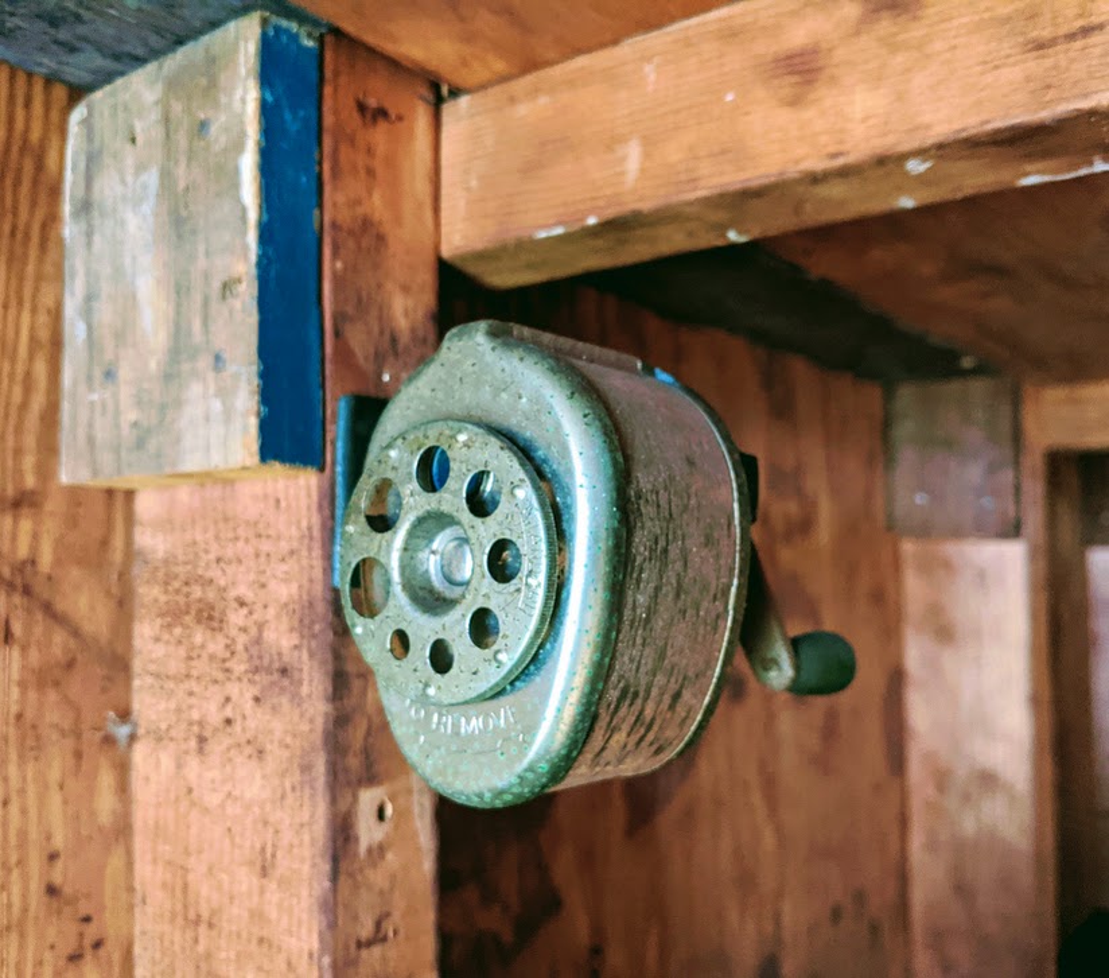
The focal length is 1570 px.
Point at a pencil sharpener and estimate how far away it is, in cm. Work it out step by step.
Location: (556, 569)
Edge pixels: (443, 342), (657, 767)
Apparent size = √((657 − 443)² + (767 − 342)²) = 476 px
Actual size ≈ 8.9 cm
Distance = focal length × actual size ÷ apparent size = 1570 × 8.9 ÷ 476 = 29.4 cm
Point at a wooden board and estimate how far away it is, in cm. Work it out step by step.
Location: (195, 266)
Edge pixels: (171, 476), (224, 27)
Apparent size = √((224 − 171)² + (476 − 27)²) = 452 px
Actual size ≈ 9.6 cm
Distance = focal length × actual size ÷ apparent size = 1570 × 9.6 ÷ 452 = 33.3 cm
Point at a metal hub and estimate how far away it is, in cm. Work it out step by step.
Location: (450, 563)
Edge pixels: (447, 703), (452, 423)
Apparent size = √((452 − 447)² + (703 − 423)²) = 280 px
Actual size ≈ 5.3 cm
Distance = focal length × actual size ÷ apparent size = 1570 × 5.3 ÷ 280 = 29.7 cm
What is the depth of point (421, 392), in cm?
31.1
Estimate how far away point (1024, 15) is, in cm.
28.8
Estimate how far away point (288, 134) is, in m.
0.329
